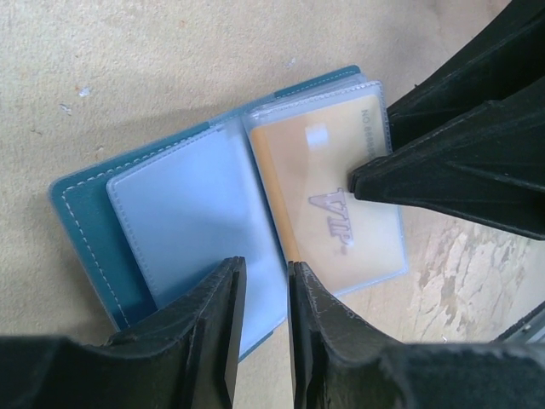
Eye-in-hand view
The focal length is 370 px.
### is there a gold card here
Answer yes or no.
yes

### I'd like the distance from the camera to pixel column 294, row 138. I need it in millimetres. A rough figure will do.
146mm

